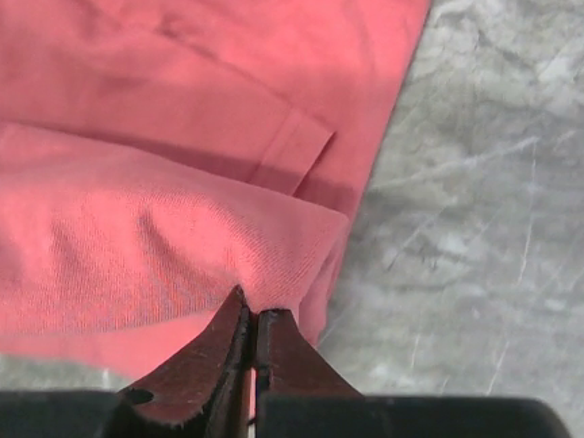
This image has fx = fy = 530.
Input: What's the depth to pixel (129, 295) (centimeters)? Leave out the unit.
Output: 14.4
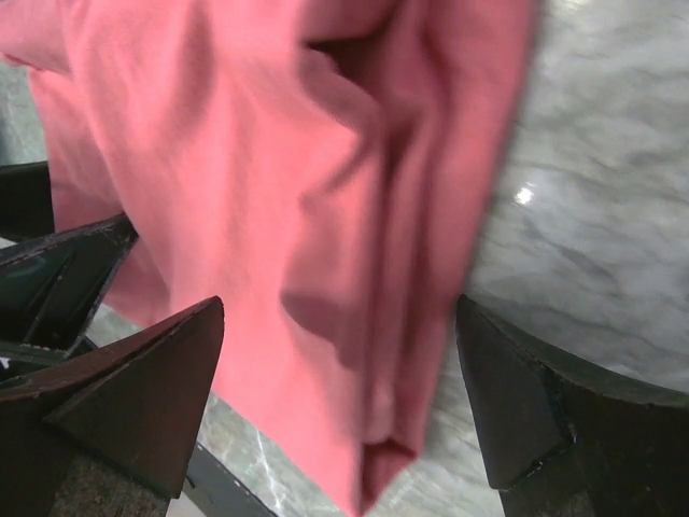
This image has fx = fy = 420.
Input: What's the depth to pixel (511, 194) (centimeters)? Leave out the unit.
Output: 12.4
